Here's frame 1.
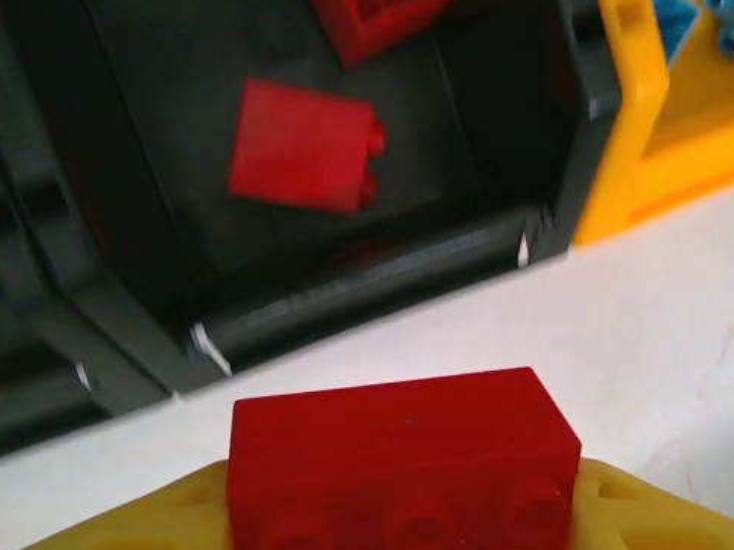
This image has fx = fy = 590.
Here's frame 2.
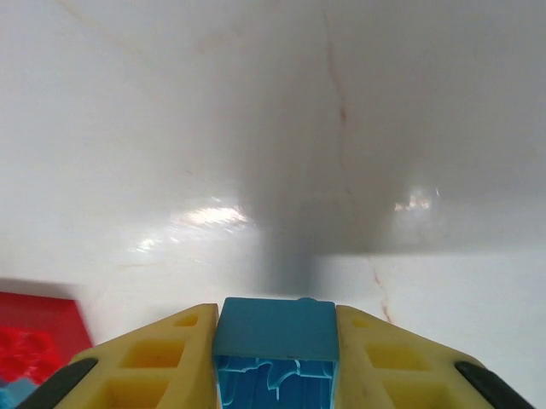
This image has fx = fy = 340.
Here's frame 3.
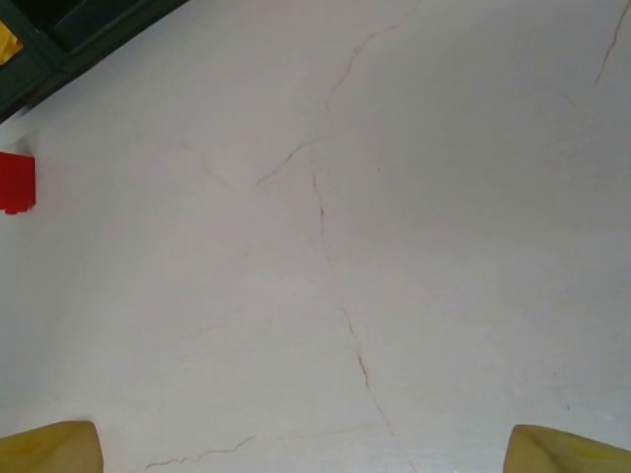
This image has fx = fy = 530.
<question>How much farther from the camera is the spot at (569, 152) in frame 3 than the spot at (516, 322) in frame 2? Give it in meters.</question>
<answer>0.080 m</answer>
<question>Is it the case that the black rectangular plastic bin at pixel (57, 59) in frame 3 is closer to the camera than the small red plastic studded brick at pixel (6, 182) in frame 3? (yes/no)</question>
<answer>yes</answer>
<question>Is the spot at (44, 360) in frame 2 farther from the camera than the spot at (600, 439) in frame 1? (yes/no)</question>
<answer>no</answer>
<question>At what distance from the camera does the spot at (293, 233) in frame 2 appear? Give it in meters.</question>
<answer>0.113 m</answer>
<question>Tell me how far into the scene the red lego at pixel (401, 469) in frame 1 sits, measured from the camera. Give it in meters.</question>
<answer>0.074 m</answer>
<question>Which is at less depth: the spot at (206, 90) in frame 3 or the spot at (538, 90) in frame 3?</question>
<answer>the spot at (538, 90) in frame 3</answer>
